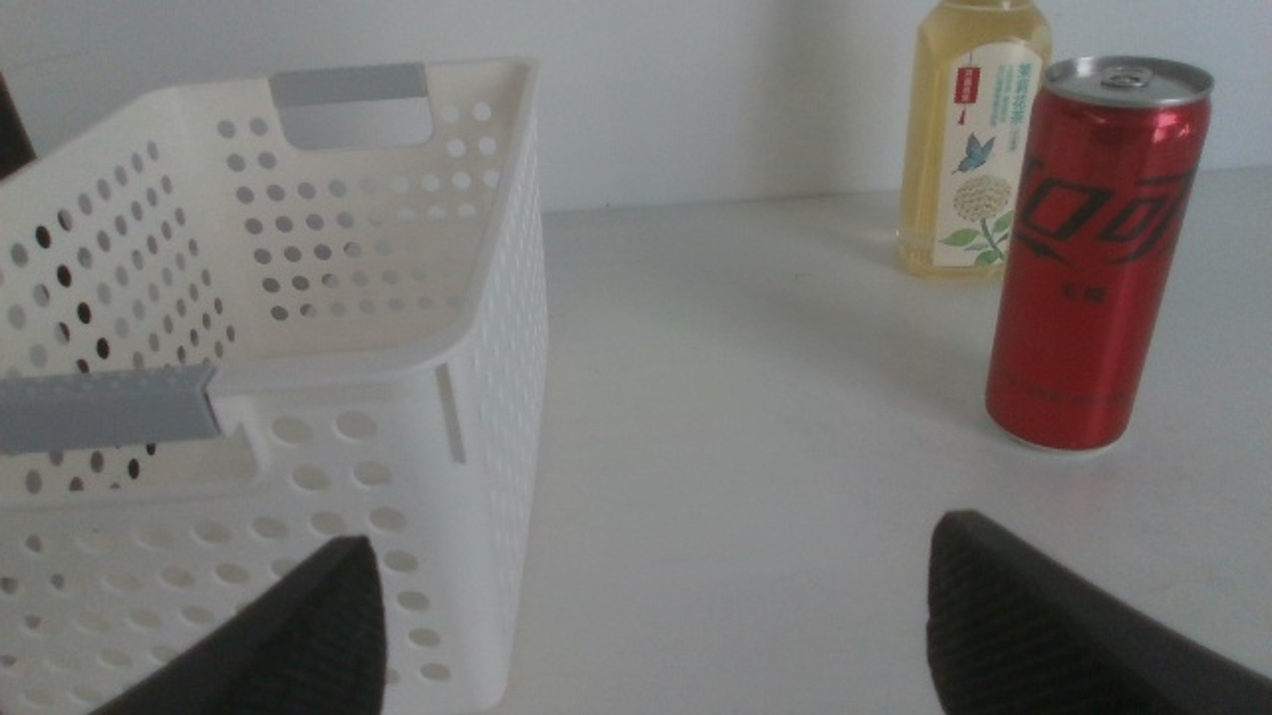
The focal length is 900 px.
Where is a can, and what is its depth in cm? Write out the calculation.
Position in the image: (1084, 251)
Edges: (1039, 443), (1136, 57)
Apparent span = √((1136 - 1039)² + (443 - 57)²) = 398 px
True span ≈ 14.9 cm
Depth = focal length · true span / apparent span = 900 · 14.9 / 398 = 33.7 cm
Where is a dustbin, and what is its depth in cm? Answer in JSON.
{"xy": [299, 340], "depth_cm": 48.1}
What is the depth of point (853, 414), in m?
0.41
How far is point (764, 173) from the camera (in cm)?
62.3
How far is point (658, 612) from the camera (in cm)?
31.2
